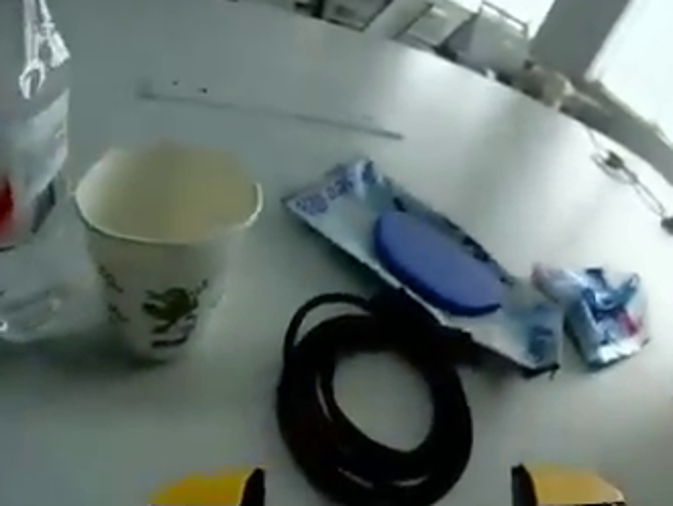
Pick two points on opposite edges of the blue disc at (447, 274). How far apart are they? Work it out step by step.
Actual size ≈ 10.8 cm
Opposite edges: (373, 223), (497, 309)
Apparent size = sqrt((497 - 373)^2 + (309 - 223)^2) = 151 px
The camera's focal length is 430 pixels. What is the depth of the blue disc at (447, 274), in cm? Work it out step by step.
Distance from the camera = focal length * actual size / apparent size = 430 * 10.8 / 151 = 30.8 cm
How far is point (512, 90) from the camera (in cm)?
113.8
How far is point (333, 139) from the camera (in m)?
0.411
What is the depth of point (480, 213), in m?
0.427
